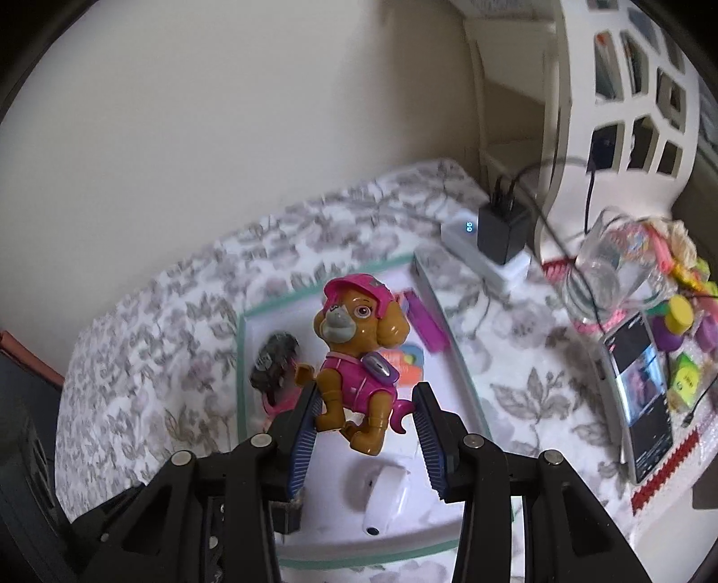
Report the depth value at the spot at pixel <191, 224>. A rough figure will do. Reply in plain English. The depth of the spot at pixel <191, 224> is 47 cm.
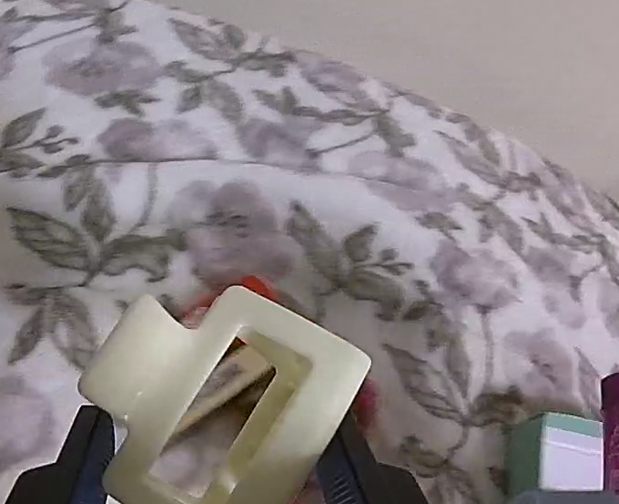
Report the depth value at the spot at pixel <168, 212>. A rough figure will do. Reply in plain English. The depth of the spot at pixel <168, 212> is 29 cm.
